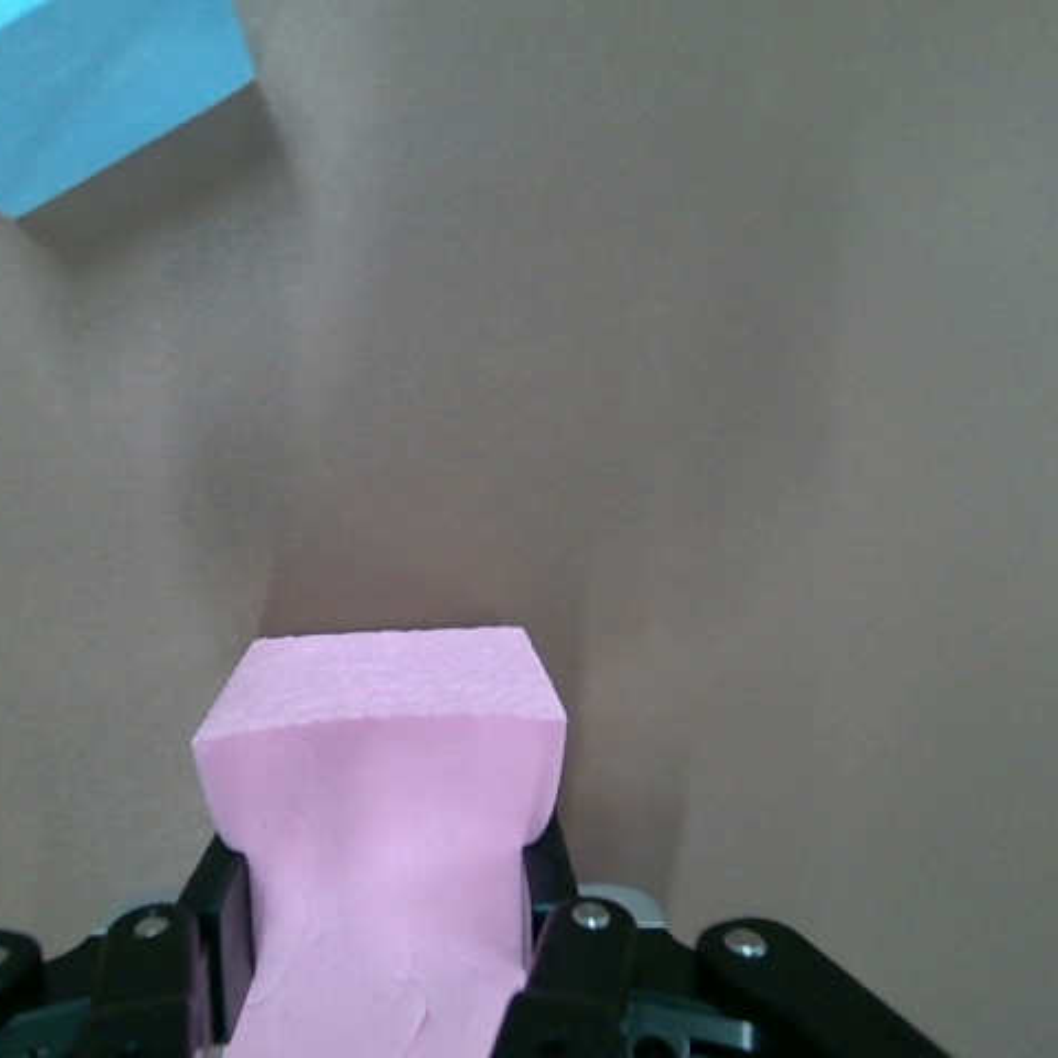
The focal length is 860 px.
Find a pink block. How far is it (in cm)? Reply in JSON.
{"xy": [382, 765], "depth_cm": 13.3}
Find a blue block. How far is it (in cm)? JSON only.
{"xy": [14, 98], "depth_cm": 13.9}
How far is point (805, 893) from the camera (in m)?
0.208
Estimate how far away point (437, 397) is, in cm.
18.9
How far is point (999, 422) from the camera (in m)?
0.199
